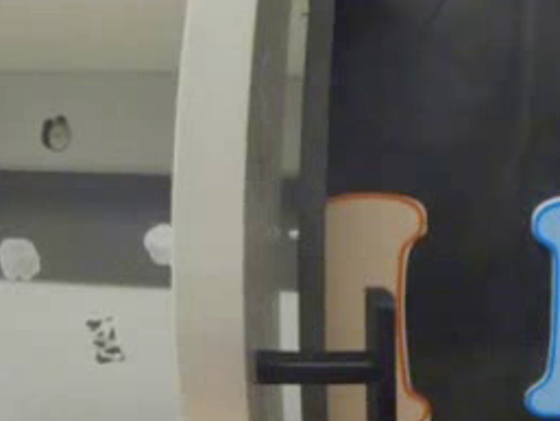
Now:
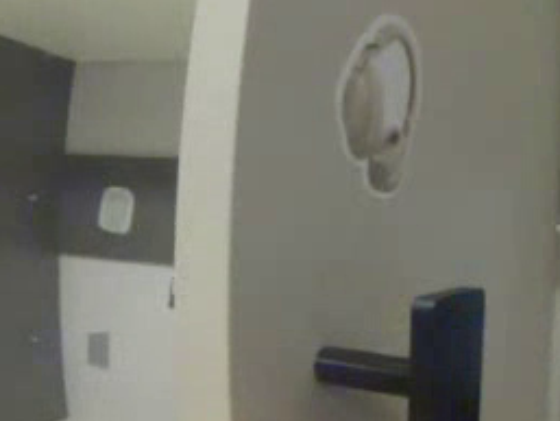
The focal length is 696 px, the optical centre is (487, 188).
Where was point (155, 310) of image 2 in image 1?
out of view
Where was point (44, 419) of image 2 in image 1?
out of view
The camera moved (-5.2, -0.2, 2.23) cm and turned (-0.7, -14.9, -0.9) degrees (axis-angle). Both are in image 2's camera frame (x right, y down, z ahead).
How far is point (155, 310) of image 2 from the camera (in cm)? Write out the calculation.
In image 1: out of view, so can't triangulate
Estimated depth ≈ 66.0 cm
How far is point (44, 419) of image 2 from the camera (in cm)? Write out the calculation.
In image 1: out of view, so can't triangulate
Estimated depth ≈ 59.9 cm
